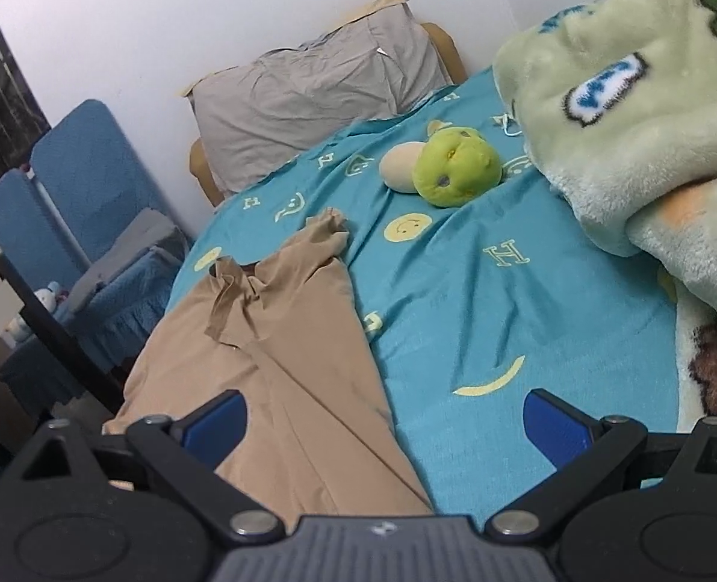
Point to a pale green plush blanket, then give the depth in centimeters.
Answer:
(710, 144), 16.3 centimeters

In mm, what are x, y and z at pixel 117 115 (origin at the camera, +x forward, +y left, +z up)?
(1164, 756, 541)

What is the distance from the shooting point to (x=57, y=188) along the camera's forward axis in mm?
1160

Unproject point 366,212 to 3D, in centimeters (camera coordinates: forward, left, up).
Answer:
(61.8, -1.1, 11.0)

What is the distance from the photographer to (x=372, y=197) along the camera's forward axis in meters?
0.649

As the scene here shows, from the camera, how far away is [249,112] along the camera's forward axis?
39.51 inches

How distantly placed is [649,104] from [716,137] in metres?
0.072

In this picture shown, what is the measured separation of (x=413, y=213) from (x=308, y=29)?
2.945 ft

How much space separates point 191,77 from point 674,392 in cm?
136.3

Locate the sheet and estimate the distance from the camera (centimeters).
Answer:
(499, 306), 38.3 centimeters

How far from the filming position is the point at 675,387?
240 millimetres

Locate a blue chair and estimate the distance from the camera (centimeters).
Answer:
(78, 186), 118.0 centimeters

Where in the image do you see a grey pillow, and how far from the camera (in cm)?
(313, 89), 98.8 cm

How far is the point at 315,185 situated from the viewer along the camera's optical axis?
811 millimetres

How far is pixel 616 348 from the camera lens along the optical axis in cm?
28.9

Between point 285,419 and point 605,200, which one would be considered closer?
point 605,200

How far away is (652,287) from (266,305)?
1.348ft

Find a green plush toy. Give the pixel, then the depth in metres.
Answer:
(454, 165), 0.545 metres

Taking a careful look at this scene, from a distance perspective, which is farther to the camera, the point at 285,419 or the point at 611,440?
the point at 285,419

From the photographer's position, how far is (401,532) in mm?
56

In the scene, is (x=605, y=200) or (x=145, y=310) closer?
(x=605, y=200)

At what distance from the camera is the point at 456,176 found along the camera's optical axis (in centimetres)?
54.6
